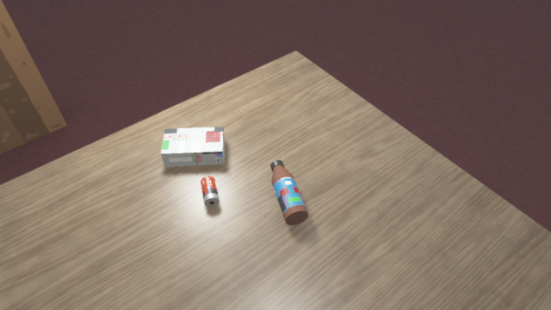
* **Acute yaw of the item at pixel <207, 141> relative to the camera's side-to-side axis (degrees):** 4 deg
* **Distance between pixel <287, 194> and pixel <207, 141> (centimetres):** 23.9 cm
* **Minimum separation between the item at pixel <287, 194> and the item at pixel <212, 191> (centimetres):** 12.1 cm
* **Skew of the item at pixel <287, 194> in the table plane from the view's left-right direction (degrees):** 74 deg
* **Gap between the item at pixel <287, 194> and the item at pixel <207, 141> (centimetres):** 11.3 cm
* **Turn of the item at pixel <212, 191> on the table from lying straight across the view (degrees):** 75 deg
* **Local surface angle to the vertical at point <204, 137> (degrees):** 90 deg
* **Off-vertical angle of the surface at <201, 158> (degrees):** 0 deg
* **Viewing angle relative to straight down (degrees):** 42 deg
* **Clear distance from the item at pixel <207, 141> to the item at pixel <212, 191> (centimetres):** 5.7 cm
